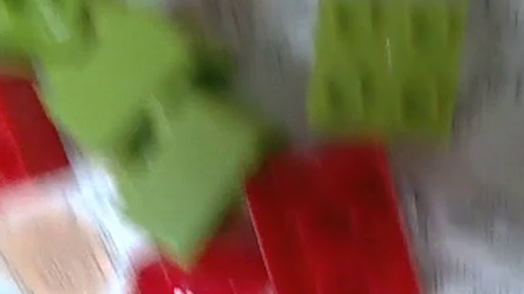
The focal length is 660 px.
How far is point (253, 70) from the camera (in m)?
0.163
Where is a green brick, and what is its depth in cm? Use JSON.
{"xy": [389, 42], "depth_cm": 13.8}
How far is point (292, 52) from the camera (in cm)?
16.1
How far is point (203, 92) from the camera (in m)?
0.140
